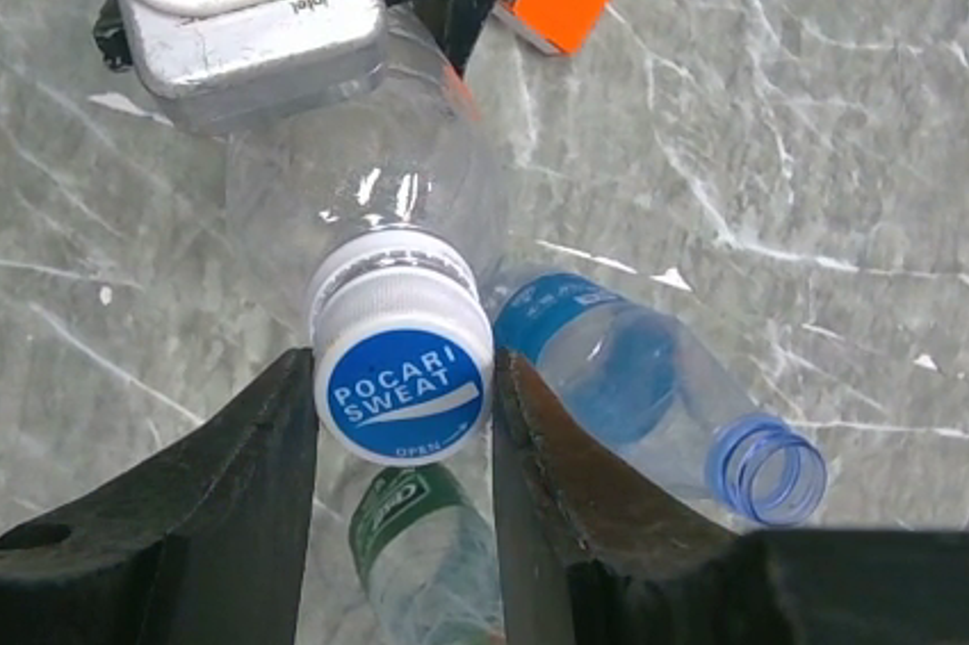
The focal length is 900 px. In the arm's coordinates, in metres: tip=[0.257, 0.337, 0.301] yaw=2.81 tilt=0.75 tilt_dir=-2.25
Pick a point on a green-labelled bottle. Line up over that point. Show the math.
Green-labelled bottle: pixel (429, 577)
Where the gripper would land: (402, 372)
Gap right in the image ≈ 0.058 m
Gap up in the image ≈ -0.146 m
Image right, in the arm's axes = (cos(yaw), sin(yaw)) = (cos(2.81), sin(2.81)) = (-0.946, 0.326)
Image up, in the arm's axes = (-sin(yaw), cos(yaw)) = (-0.326, -0.946)
Move = gap right × image right + gap up × image up = 0.058 × (-0.946, 0.326) + (-0.146) × (-0.326, -0.946) = (-0.007, 0.157) m
New position = tip + move = (0.257, 0.337) + (-0.007, 0.157) = (0.250, 0.494) m
Length of the move = √((-0.007)² + 0.157²) = 0.157 m
Lined up to begin with (within 0.02 m)? 0.157 ≥ 0.02, so no
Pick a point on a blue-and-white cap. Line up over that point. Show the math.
Blue-and-white cap: pixel (400, 374)
Where the gripper would land: (402, 372)
Gap right in the image ≈ -0.003 m
Gap up in the image ≈ 0.003 m
Image right, in the arm's axes = (cos(yaw), sin(yaw)) = (cos(2.81), sin(2.81)) = (-0.946, 0.326)
Image up, in the arm's axes = (-sin(yaw), cos(yaw)) = (-0.326, -0.946)
Move = gap right × image right + gap up × image up = -0.003 × (-0.946, 0.326) + 0.003 × (-0.326, -0.946) = (0.002, -0.004) m
New position = tip + move = (0.257, 0.337) + (0.002, -0.004) = (0.259, 0.333) m
Length of the move = √(0.002² + (-0.004)²) = 0.004 m
Lined up to begin with (within 0.02 m)? 0.004 < 0.02, so yes
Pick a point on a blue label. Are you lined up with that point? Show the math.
Blue label: pixel (623, 372)
Where the gripper would land: (402, 372)
Gap right in the image ≈ 0.120 m
Gap up in the image ≈ -0.053 m
Image right, in the arm's axes = (cos(yaw), sin(yaw)) = (cos(2.81), sin(2.81)) = (-0.946, 0.326)
Image up, in the arm's axes = (-sin(yaw), cos(yaw)) = (-0.326, -0.946)
Move = gap right × image right + gap up × image up = 0.120 × (-0.946, 0.326) + (-0.053) × (-0.326, -0.946) = (-0.096, 0.089) m
New position = tip + move = (0.257, 0.337) + (-0.096, 0.089) = (0.161, 0.426) m
Length of the move = √((-0.096)² + 0.089²) = 0.131 m
Lined up (within 0.02 m)? 0.131 ≥ 0.02, so no
